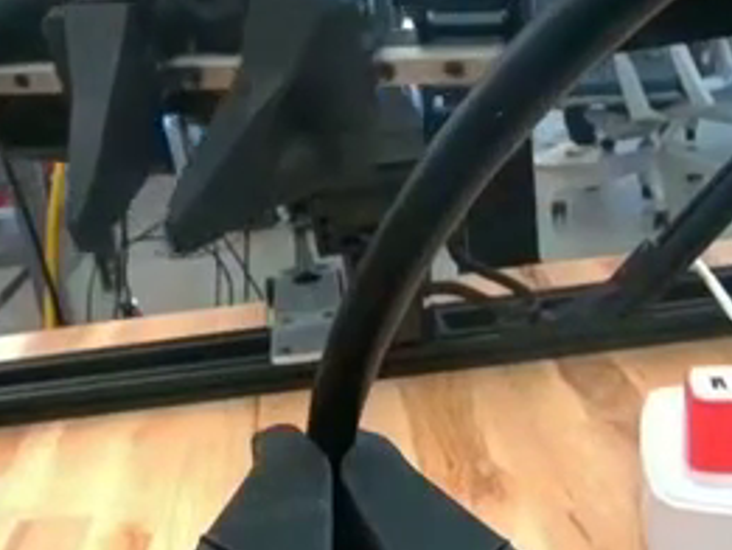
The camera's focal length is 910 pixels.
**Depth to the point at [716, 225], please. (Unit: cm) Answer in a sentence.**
Looking through the camera, the point at [716, 225] is about 57.5 centimeters away.

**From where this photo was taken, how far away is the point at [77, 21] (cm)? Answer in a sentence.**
Along the camera's viewing axis, the point at [77, 21] is 25.7 centimeters out.

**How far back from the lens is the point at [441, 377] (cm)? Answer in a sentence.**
The estimated depth of the point at [441, 377] from the camera is 58.3 centimeters.

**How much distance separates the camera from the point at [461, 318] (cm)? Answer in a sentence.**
The distance between the lens and the point at [461, 318] is 61.5 centimeters.

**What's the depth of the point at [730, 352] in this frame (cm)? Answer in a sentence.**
The depth of the point at [730, 352] is 57.7 centimeters.

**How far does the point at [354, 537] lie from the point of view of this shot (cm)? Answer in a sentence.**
The distance from the camera to the point at [354, 537] is 8.3 centimeters.

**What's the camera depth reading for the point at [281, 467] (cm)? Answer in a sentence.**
The distance between the lens and the point at [281, 467] is 9.1 centimeters.

